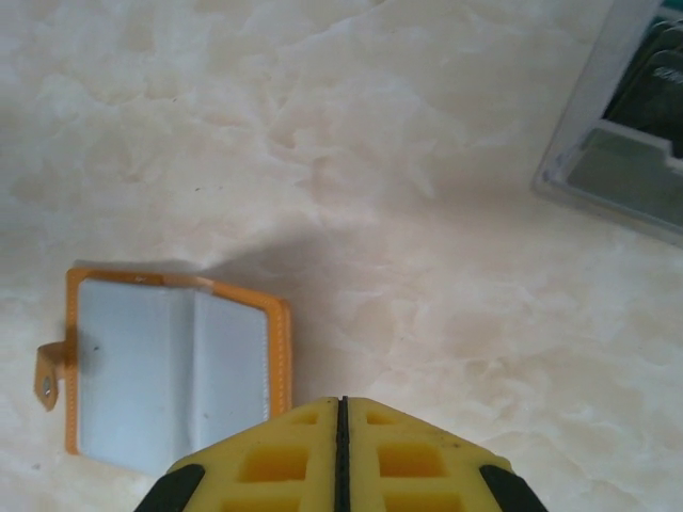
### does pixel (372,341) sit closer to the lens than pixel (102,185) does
Yes

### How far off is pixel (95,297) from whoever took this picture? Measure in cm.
21.5

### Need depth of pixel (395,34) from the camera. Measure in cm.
18.7

